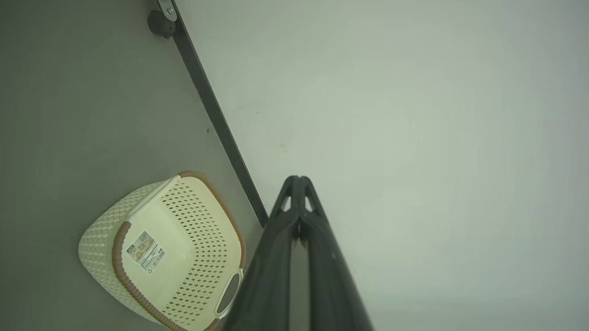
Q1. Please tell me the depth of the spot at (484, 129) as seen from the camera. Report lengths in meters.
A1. Approximately 0.561 m

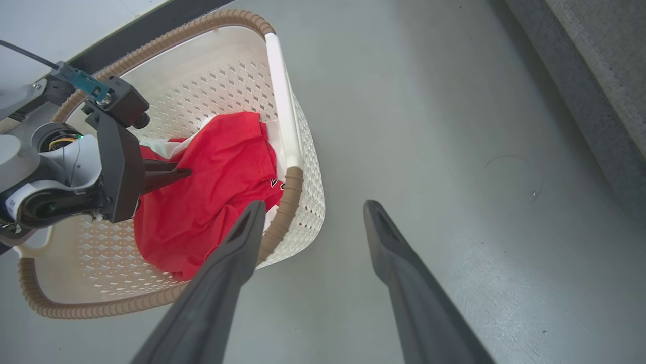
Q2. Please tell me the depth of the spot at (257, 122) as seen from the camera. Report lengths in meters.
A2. Approximately 0.304 m

